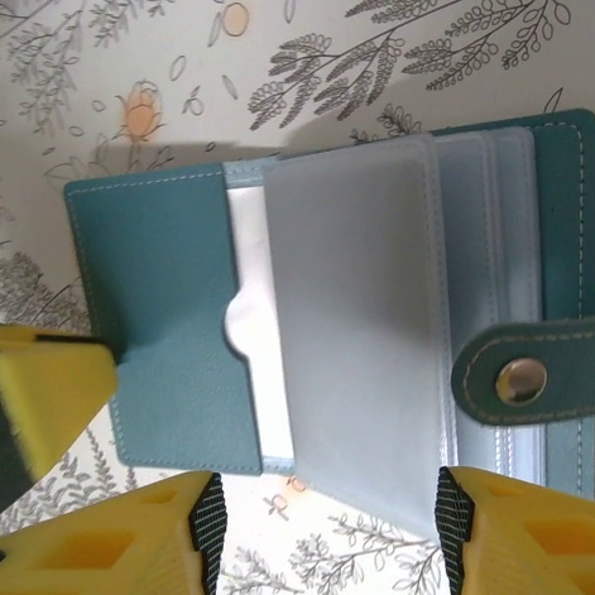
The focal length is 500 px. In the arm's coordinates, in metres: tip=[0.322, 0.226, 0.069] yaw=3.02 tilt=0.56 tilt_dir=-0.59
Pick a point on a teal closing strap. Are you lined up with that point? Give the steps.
Teal closing strap: at (586, 354)
Where the gripper would land: (389, 428)
Offset right in the image: about 0.040 m
Offset up in the image: about 0.025 m
Image right, in the arm's axes = (cos(yaw), sin(yaw)) = (cos(3.02), sin(3.02)) = (-0.993, 0.121)
Image up, in the arm's axes = (-sin(yaw), cos(yaw)) = (-0.121, -0.993)
Move = offset right * image right + offset up * image up = 0.040 * (-0.993, 0.121) + 0.025 * (-0.121, -0.993) = (-0.043, -0.020) m
Target = tip + move = (0.322, 0.226) + (-0.043, -0.020) = (0.279, 0.206) m
Length of the move = sqrt((-0.043)^2 + (-0.020)^2) = 0.047 m
Lined up (within 0.02 m)? 0.047 >= 0.02, so no
